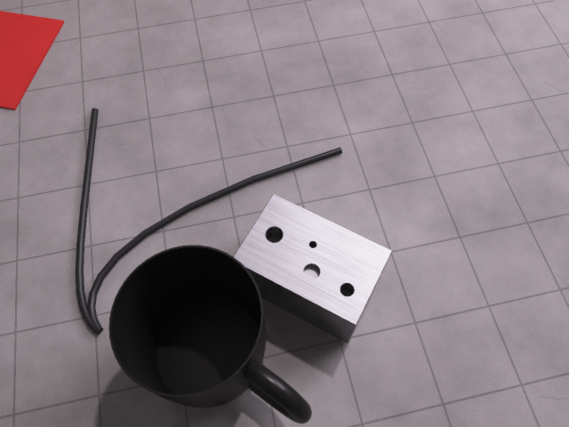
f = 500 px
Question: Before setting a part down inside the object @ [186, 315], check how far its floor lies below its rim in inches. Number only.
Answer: 3.0

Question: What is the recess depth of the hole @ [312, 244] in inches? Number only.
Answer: 0.3

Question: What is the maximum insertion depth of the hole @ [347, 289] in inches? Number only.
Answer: 0.5

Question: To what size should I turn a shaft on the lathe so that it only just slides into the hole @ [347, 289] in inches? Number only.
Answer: 0.3

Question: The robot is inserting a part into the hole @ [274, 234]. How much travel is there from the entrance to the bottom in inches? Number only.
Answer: 0.6

